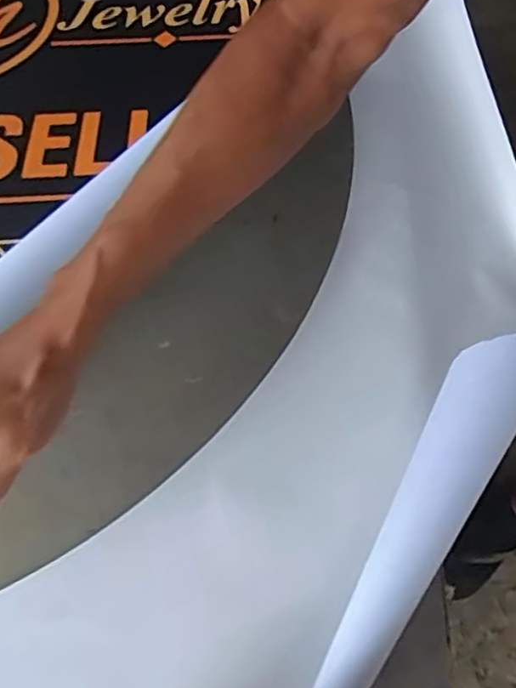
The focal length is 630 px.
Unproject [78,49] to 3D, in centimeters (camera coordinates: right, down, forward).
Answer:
(-21.2, -34.8, 72.0)

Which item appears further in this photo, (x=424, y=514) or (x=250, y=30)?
(x=424, y=514)

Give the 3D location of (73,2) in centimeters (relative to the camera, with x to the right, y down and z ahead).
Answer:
(-23.1, -42.5, 74.6)

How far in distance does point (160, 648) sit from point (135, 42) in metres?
0.610

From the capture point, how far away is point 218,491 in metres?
0.522

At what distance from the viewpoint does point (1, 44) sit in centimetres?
72.7

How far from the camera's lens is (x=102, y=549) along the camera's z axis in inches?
20.22

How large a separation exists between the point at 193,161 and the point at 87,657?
34.3 centimetres

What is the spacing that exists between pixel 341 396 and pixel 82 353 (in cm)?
23.2

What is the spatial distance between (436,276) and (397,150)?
5.02 inches

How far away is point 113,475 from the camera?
1.837ft

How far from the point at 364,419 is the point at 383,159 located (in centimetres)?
24.2

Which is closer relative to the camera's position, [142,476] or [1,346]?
[1,346]

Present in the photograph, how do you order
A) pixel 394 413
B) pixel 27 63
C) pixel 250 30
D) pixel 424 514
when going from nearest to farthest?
pixel 250 30 < pixel 424 514 < pixel 394 413 < pixel 27 63

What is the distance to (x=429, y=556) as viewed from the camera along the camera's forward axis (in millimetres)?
454

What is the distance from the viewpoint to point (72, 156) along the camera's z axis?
65.4 cm

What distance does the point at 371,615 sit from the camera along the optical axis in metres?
0.448

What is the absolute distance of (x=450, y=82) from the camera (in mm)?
554

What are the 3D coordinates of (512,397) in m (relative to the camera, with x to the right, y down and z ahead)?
(0.194, 0.040, 0.472)

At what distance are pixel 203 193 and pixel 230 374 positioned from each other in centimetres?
22.9

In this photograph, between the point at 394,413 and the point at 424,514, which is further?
the point at 394,413

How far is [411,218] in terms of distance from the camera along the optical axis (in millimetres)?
581

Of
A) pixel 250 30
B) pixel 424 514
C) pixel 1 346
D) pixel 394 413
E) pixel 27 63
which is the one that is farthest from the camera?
pixel 27 63
